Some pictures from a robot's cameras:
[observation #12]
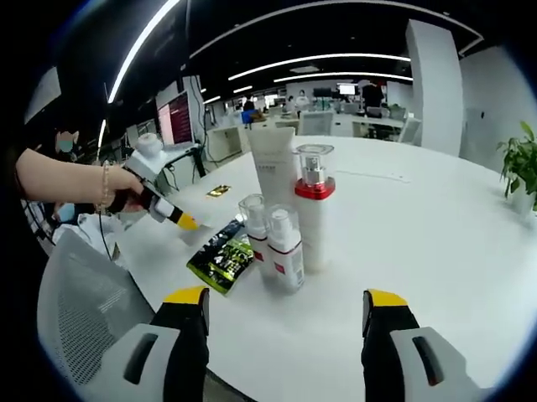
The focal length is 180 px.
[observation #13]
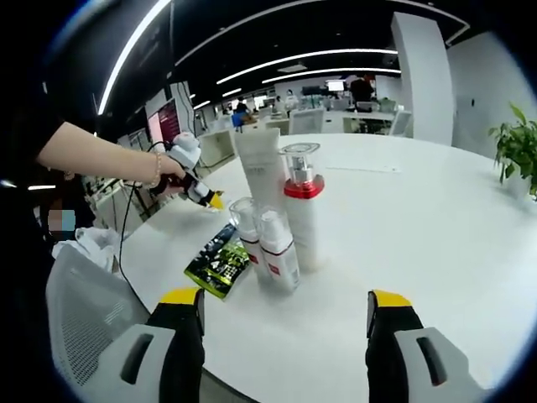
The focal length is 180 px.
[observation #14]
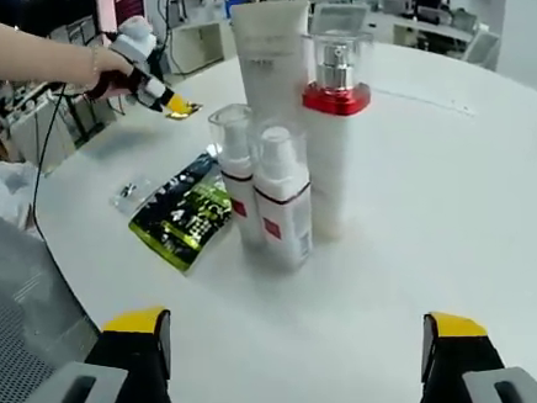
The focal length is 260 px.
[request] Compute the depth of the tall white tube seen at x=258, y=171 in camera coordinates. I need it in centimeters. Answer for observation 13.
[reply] 20.0 cm, roughly.
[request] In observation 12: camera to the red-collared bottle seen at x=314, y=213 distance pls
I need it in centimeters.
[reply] The camera is 18.4 cm from the red-collared bottle seen at x=314, y=213.
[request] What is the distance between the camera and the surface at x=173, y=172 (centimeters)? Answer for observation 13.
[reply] About 30.7 cm.
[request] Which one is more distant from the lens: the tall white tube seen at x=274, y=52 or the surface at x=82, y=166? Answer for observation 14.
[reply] The surface at x=82, y=166 is further.
